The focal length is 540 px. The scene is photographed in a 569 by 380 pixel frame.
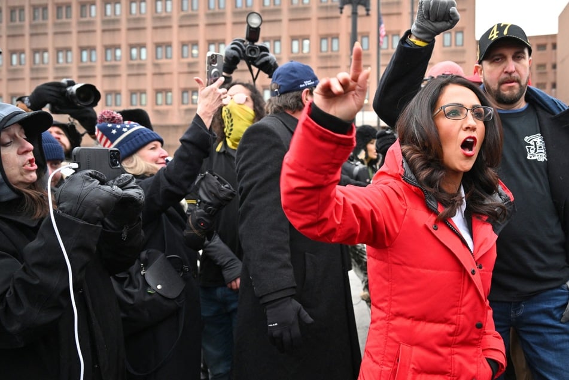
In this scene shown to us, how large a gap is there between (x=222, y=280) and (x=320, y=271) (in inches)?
44.5

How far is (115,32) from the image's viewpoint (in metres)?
49.9

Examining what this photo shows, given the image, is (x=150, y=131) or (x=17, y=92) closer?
(x=150, y=131)

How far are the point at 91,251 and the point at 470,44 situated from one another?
1786 inches

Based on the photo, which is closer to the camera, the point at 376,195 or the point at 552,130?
the point at 376,195

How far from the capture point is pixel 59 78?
51688 millimetres

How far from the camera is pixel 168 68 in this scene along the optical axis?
48.9 metres

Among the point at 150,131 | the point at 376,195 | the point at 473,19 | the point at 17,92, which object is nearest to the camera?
the point at 376,195

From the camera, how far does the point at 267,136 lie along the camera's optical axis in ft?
9.13

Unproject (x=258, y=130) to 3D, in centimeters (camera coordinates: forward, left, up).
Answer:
(281, 14, 31)

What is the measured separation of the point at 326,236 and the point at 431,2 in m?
1.14

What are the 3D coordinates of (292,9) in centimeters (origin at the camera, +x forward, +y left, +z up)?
(4644, -71, 1539)

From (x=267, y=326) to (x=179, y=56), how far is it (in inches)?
1916

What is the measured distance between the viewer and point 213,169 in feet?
12.5

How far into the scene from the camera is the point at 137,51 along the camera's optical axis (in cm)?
4972

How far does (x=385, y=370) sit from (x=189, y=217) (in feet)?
5.66

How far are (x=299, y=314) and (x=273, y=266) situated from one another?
0.90 feet

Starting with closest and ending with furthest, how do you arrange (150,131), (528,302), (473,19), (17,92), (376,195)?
1. (376,195)
2. (528,302)
3. (150,131)
4. (473,19)
5. (17,92)

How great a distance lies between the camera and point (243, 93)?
4297 mm

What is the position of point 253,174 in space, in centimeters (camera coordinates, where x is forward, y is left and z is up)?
(276, 15, 8)

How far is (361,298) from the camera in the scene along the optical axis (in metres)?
6.27

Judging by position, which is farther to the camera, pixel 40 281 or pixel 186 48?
pixel 186 48

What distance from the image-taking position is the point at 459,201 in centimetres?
211
